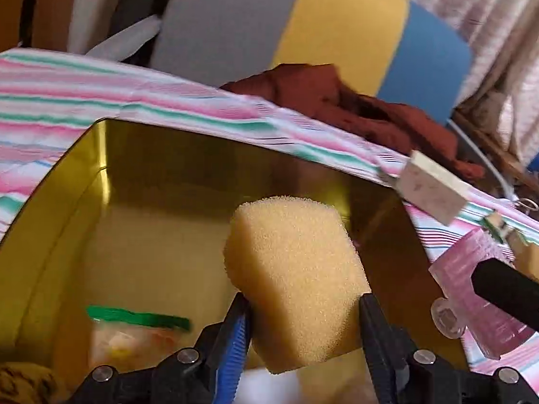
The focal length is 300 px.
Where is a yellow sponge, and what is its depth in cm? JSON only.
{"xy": [291, 257], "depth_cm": 11.5}
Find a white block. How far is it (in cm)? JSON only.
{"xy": [424, 184], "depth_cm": 35.3}
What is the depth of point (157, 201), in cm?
21.2
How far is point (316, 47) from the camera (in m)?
0.800
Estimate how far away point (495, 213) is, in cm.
47.9
